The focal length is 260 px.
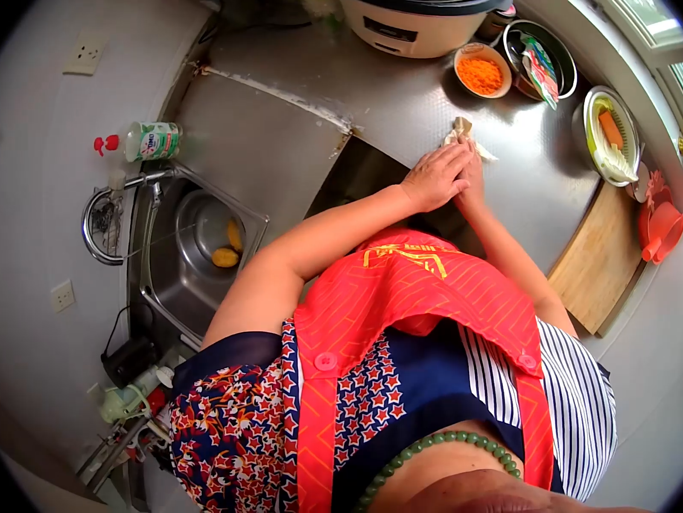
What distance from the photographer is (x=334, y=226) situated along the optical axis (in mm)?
346

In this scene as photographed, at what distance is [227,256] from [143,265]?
359 millimetres

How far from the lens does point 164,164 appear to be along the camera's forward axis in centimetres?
62.0

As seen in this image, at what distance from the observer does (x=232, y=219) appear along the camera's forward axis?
2.590 ft

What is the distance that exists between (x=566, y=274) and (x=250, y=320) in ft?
2.322

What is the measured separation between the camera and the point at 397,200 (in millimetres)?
392

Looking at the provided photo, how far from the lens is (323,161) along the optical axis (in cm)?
54.1

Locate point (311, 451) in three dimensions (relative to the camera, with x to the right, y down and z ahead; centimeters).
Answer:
(-1.9, 11.9, 12.7)

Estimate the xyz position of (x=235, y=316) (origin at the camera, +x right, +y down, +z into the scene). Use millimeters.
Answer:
(-102, 57, 232)

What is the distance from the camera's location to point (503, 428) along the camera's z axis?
0.395ft

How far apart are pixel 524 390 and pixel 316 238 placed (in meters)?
0.284

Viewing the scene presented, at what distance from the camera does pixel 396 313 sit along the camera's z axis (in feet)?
0.511

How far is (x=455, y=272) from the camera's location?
0.254 metres

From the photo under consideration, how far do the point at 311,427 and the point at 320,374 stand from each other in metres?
0.040

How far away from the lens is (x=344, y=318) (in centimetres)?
21.8

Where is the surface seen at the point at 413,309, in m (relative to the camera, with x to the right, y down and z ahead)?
(0.043, 0.032, 0.153)
